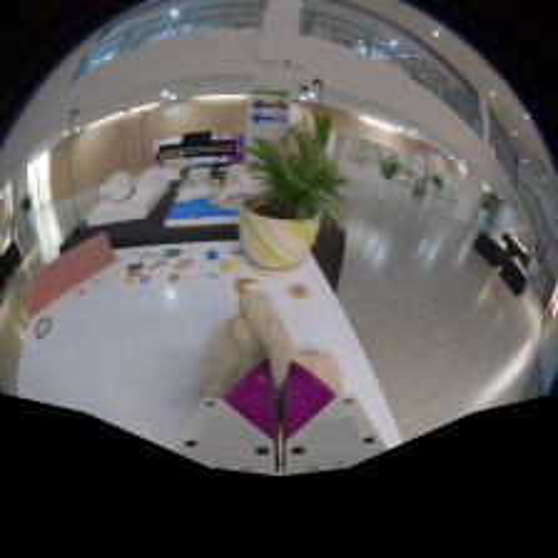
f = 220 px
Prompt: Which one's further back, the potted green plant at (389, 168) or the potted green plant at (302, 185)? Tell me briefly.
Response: the potted green plant at (389, 168)

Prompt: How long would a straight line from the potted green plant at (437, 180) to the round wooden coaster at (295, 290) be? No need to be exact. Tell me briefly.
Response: Around 643 centimetres, point to point.

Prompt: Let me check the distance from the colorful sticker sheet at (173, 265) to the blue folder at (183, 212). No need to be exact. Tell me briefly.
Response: Estimated: 32 centimetres.

